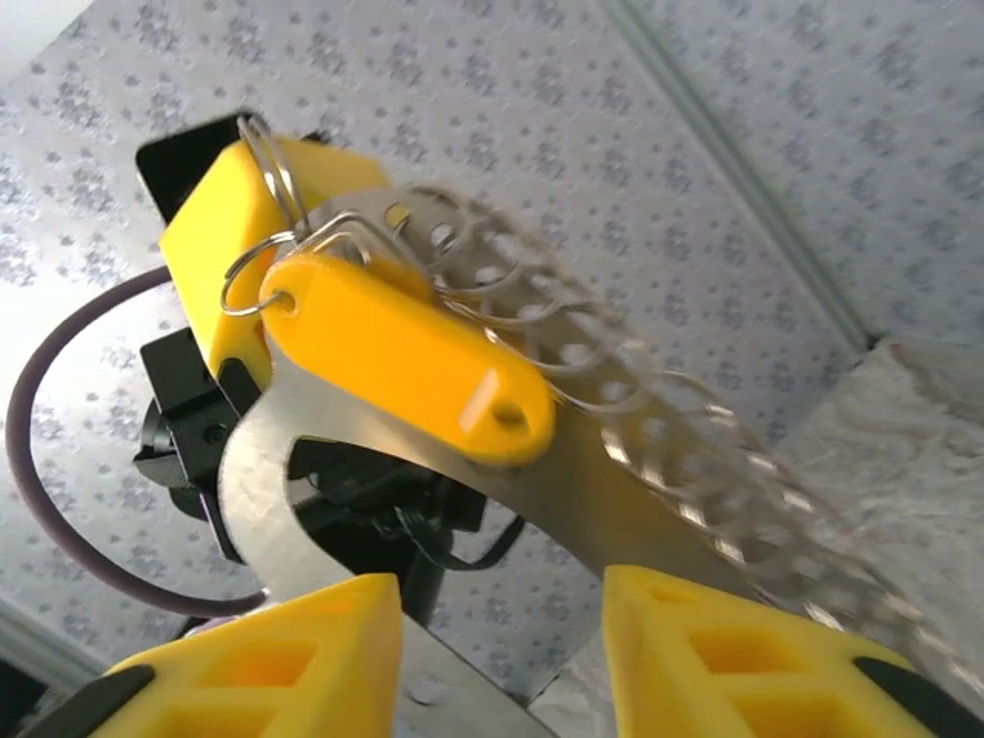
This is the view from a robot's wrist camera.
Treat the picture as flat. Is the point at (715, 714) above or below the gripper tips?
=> In the picture, the point at (715, 714) is below the gripper tips.
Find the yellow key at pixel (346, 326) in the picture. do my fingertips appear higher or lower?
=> In the picture, the fingertips appear lower than the yellow key at pixel (346, 326).
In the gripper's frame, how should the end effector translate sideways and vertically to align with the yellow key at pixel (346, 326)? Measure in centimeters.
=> You'd move 3 centimeters to the left and 3 centimeters up.
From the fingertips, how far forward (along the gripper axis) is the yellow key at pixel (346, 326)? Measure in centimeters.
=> 3 centimeters.
